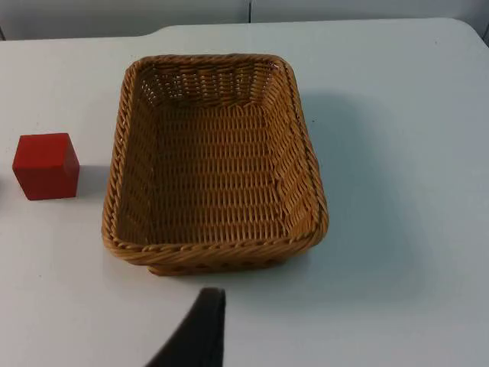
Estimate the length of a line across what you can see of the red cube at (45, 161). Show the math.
True size: about 6.8 cm
Edge pixels: (44, 134), (48, 199)
Apparent size = sqrt((48 - 44)^2 + (199 - 134)^2) = 65 px
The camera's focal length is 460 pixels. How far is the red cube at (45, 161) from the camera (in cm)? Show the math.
Depth = focal length * true size / apparent size = 460 * 6.8 / 65 = 48.1 cm
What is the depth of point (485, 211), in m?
0.503
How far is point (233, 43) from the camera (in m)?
0.710
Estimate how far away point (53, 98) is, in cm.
61.6
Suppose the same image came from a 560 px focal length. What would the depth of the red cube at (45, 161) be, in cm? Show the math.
Depth = focal length * true size / apparent size = 560 * 6.8 / 65 = 58.6 cm
